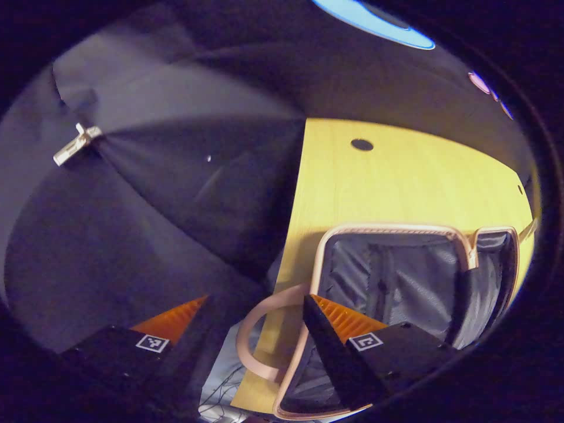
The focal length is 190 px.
The nearer to the camera, of the spot at 351,341 and the spot at 320,237, is the spot at 351,341.
The nearer to the camera, of the spot at 332,136 and the spot at 321,342, is the spot at 321,342.
The nearer to the camera, of the spot at 370,220 and the spot at 335,322, is the spot at 335,322.
